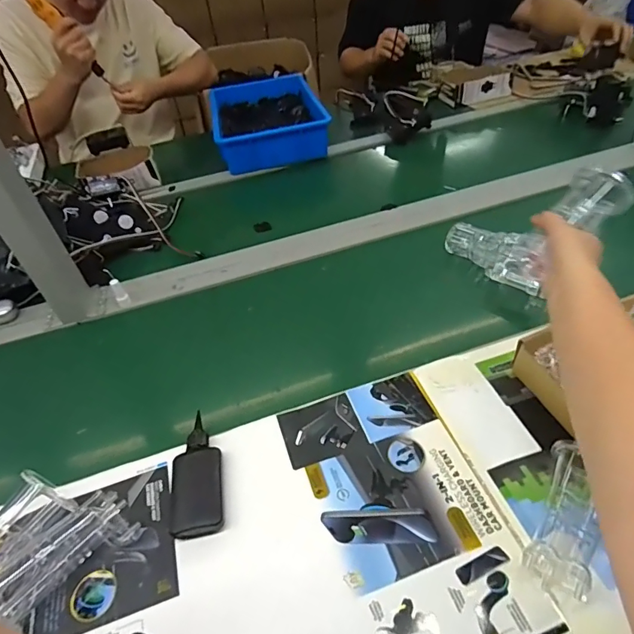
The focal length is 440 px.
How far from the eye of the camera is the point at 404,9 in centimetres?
143.2

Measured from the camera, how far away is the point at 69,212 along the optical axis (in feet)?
2.760

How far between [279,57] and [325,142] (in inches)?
33.69

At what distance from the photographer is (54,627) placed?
16.10 inches

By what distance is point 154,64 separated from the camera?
1321 mm

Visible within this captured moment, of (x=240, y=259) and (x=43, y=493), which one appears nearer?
(x=43, y=493)

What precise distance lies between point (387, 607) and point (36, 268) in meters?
0.676

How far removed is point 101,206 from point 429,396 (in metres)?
0.777

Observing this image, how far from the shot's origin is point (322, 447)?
1.704ft

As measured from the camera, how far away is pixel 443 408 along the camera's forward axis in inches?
21.19

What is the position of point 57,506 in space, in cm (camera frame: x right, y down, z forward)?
(-27.3, 20.0, 46.2)

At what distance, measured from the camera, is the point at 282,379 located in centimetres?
79.5

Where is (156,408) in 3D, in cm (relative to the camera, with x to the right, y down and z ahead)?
(-27.6, 15.7, 75.6)

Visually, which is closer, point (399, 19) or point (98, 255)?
point (98, 255)

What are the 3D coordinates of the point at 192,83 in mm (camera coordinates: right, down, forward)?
(-358, -674, 1267)

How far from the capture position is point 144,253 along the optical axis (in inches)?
34.63

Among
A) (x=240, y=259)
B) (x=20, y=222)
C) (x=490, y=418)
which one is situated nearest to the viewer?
(x=490, y=418)

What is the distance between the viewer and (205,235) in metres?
1.072

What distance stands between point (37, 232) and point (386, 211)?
0.613 meters

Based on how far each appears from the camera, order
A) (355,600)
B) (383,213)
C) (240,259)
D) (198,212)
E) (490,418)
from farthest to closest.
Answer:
(198,212)
(383,213)
(240,259)
(490,418)
(355,600)

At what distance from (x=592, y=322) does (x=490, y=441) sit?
7.81 inches

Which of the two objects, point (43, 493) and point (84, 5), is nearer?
point (43, 493)

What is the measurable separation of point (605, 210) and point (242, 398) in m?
0.611
